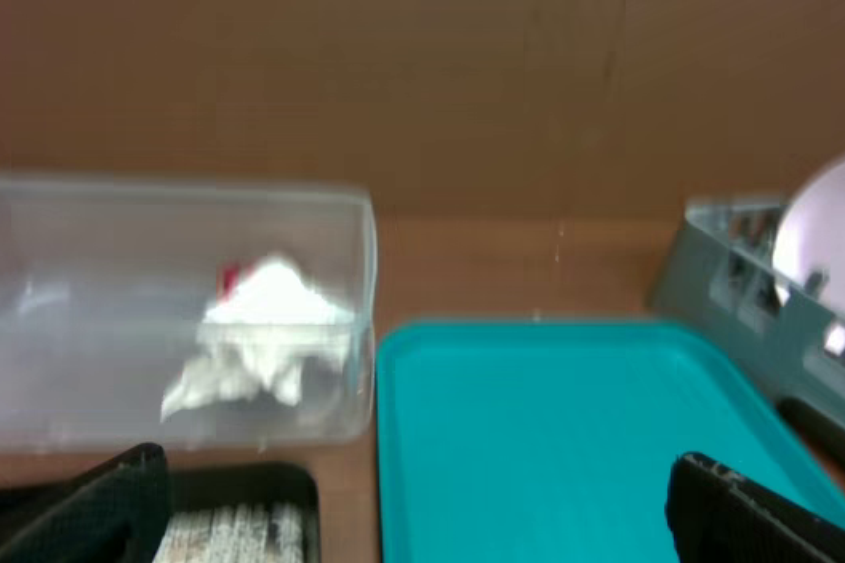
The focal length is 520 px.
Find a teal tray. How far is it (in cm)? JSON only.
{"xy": [543, 416], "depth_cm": 39.1}
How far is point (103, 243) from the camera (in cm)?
44.8
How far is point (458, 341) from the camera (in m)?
0.448
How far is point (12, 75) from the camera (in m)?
0.506
